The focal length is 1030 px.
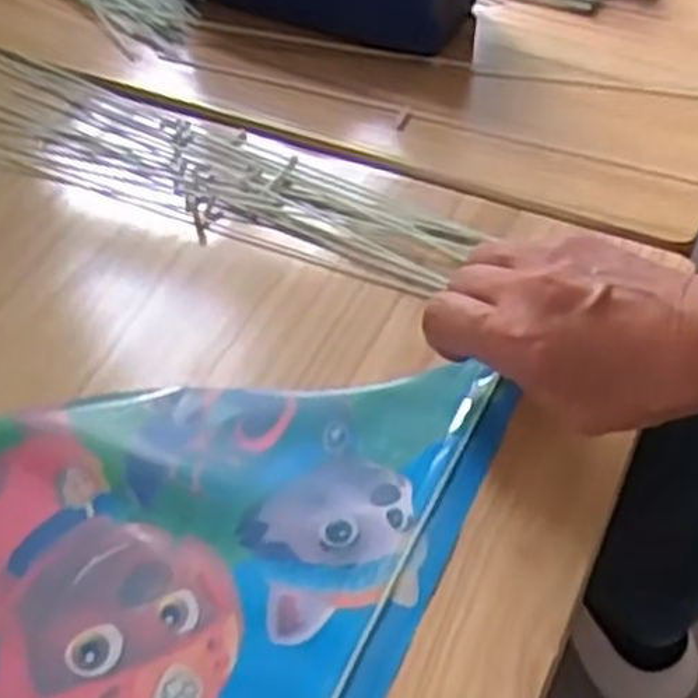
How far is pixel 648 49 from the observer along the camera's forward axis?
24.02 inches

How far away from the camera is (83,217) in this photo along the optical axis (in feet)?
1.875

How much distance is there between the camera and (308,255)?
0.532 metres

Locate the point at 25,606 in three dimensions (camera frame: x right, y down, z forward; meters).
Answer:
(-0.130, 0.104, 0.427)

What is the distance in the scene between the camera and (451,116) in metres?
0.589

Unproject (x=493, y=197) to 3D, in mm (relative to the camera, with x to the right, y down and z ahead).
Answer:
(78, -82, 550)

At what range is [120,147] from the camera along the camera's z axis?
59.6 centimetres

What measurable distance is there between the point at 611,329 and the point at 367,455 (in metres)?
0.125

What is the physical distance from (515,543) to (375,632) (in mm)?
68

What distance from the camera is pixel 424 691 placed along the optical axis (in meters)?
0.401

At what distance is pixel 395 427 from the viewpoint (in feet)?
1.529

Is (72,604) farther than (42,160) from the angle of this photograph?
No

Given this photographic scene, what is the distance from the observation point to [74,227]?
0.573 m

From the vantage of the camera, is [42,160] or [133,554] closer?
[133,554]

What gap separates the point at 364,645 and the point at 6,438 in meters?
0.191

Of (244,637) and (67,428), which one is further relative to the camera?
(67,428)

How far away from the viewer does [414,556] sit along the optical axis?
0.425 m

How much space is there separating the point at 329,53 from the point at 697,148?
8.91 inches

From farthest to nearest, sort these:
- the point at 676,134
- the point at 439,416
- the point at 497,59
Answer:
the point at 497,59, the point at 676,134, the point at 439,416

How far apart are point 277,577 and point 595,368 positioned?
0.153 meters

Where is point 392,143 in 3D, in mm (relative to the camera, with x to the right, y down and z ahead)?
(25, -118, 583)

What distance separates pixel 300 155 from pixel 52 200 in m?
0.140

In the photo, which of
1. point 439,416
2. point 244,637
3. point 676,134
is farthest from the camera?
point 676,134
